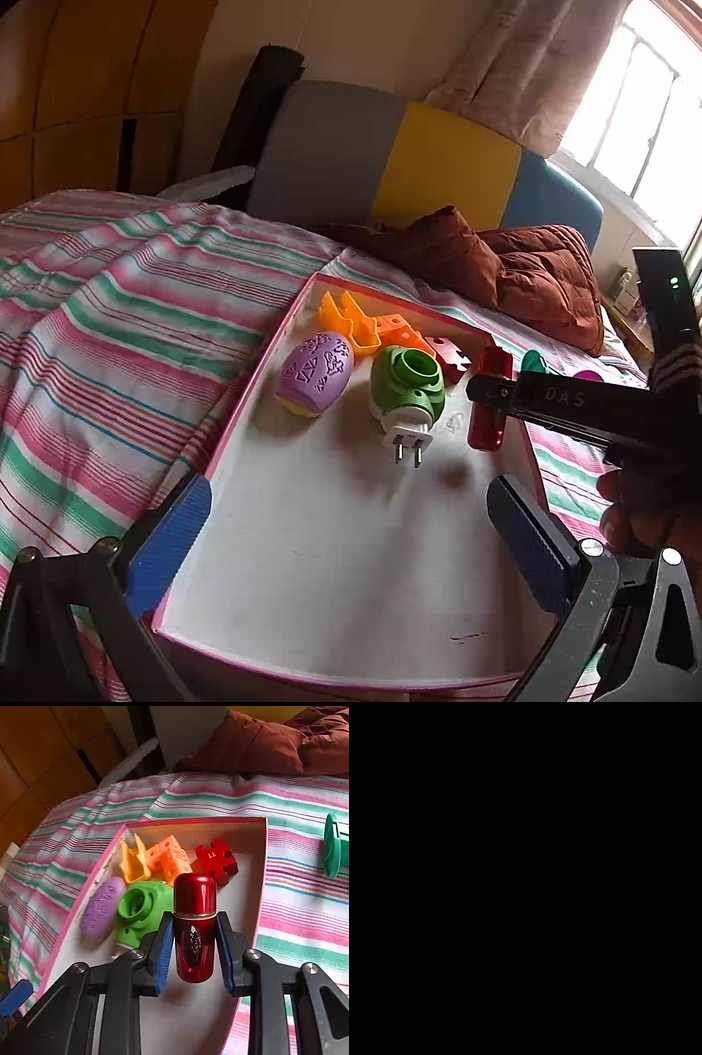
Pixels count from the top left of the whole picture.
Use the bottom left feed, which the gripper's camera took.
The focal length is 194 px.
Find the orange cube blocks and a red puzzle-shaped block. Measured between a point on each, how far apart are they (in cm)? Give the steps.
Orange cube blocks: at (170, 858), depth ≈ 19.1 cm
Red puzzle-shaped block: at (217, 860), depth ≈ 18.2 cm
Offset across the image ≈ 4.6 cm
Depth offset = 19.1 - 18.2 = 0.9 cm
Distance = √(offset across the image² + depth offset²) = √(4.6² + 0.9²) = 4.7 cm
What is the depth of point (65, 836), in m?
0.403
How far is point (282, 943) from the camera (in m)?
0.134
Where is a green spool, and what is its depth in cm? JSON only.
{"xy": [346, 847], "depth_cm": 13.5}
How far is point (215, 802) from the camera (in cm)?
27.5
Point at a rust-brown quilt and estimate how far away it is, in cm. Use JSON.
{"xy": [324, 737], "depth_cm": 20.7}
